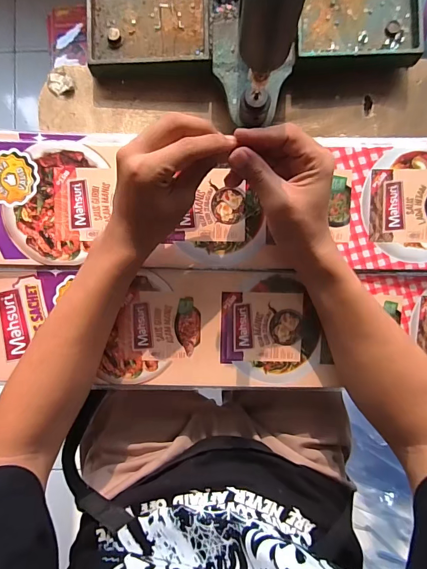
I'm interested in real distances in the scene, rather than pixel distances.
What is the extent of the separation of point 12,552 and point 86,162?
0.352 m

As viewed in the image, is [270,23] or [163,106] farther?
[163,106]

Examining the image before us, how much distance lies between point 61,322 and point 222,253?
0.176 m

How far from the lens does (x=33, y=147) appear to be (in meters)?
0.398

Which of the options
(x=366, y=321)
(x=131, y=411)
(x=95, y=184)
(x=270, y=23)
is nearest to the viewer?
(x=270, y=23)

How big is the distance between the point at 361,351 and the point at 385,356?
0.84 inches

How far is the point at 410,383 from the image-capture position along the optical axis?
1.161 ft

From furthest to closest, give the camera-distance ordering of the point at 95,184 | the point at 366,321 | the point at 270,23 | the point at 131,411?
1. the point at 131,411
2. the point at 95,184
3. the point at 366,321
4. the point at 270,23

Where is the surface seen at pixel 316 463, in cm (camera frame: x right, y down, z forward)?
(13.1, 22.8, 46.5)

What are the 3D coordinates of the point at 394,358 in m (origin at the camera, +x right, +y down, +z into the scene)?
(0.171, 0.071, 0.354)

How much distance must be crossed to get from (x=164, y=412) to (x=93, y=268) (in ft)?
0.832

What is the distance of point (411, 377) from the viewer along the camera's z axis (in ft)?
1.162

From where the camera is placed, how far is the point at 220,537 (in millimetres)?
332

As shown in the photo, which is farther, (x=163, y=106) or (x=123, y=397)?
(x=123, y=397)

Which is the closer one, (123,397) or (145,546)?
(145,546)

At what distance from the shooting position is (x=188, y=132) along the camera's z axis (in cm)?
30.8

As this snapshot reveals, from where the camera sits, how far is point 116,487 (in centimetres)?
45.2

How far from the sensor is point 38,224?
15.65 inches

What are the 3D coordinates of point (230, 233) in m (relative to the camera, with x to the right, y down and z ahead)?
(0.018, -0.054, 0.405)

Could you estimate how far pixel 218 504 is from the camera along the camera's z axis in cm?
40.8

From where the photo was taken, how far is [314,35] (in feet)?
1.392

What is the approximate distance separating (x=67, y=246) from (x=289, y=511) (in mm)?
389

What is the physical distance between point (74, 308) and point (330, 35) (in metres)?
0.397
